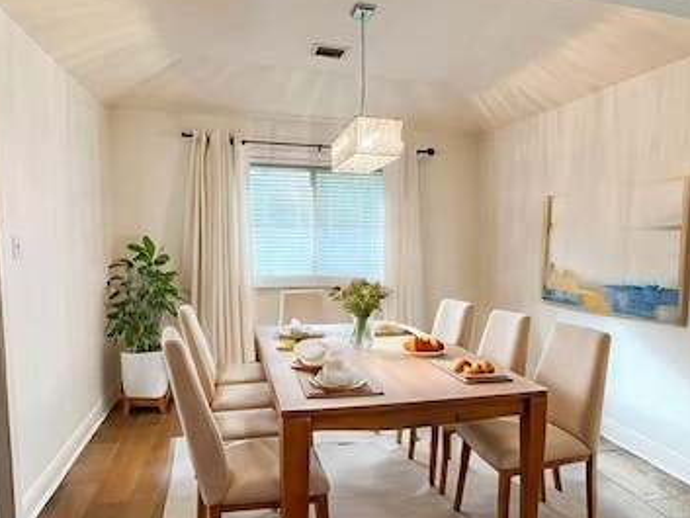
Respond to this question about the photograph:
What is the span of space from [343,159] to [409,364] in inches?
55.9

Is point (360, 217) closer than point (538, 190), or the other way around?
point (538, 190)

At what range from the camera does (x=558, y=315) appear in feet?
13.0

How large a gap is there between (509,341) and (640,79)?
1.80m

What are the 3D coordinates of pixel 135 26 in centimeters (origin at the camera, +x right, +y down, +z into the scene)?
(-114, -130, 333)

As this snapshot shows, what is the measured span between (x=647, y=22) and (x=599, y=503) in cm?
251

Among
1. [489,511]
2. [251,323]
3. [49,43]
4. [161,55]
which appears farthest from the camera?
[251,323]

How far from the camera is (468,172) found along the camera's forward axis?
5.19m

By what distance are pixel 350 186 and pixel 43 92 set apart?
2457 mm

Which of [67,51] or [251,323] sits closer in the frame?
[67,51]

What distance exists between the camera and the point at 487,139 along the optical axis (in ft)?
16.5

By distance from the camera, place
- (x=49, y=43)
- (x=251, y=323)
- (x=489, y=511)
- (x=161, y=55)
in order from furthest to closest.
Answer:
1. (x=251, y=323)
2. (x=161, y=55)
3. (x=49, y=43)
4. (x=489, y=511)

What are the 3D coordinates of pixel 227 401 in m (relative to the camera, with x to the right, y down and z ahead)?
(-0.61, 0.78, 3.03)

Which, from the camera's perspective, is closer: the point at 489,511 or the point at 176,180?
the point at 489,511

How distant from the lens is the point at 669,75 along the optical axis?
2966 millimetres

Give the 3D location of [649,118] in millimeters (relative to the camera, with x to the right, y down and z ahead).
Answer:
(1839, -843, 3091)

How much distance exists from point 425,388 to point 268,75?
2909 mm

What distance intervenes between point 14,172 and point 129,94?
179 cm

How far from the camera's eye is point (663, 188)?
9.66ft

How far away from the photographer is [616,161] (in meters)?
3.35

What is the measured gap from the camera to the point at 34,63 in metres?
3.11

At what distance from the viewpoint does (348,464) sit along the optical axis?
315 centimetres

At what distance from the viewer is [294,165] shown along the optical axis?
4.87 m
